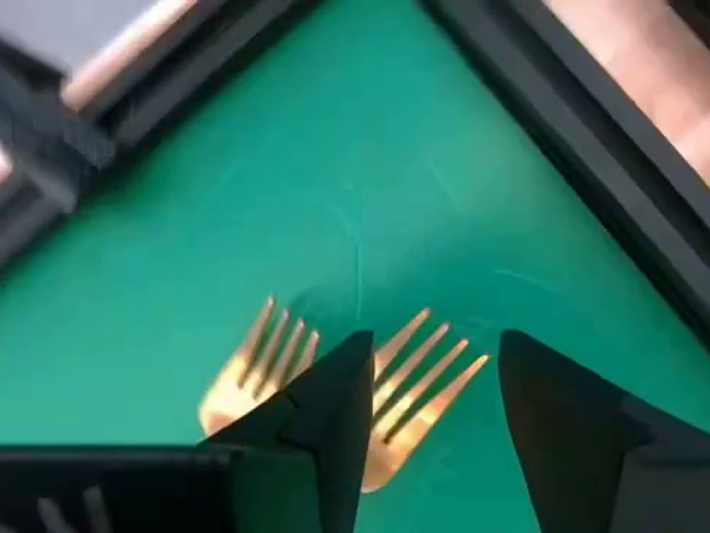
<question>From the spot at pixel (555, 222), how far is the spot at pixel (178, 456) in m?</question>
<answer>About 0.122 m</answer>
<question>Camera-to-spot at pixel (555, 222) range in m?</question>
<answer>About 0.133 m</answer>
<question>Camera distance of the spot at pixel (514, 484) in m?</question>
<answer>About 0.134 m</answer>
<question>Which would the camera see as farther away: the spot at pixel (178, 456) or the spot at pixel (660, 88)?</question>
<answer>The spot at pixel (660, 88)</answer>
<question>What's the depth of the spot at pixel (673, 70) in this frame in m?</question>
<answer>About 0.121 m</answer>
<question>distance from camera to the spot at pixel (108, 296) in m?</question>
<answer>About 0.160 m</answer>
